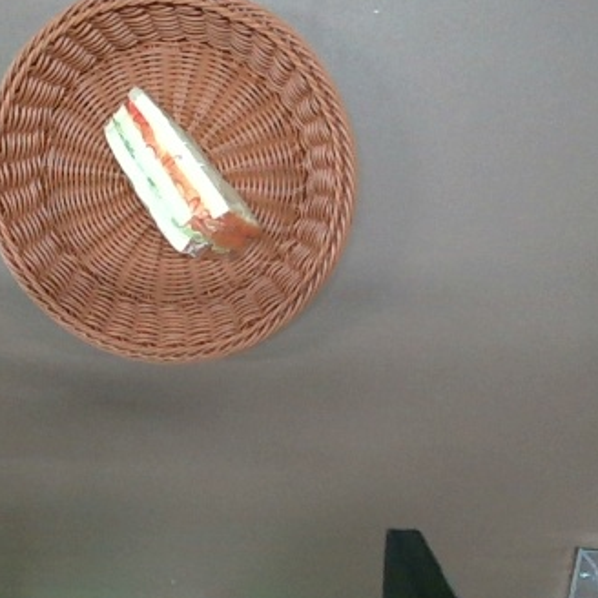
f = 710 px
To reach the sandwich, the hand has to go left.
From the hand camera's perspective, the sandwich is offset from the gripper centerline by 94 mm up.
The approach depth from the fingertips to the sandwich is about 360 mm.
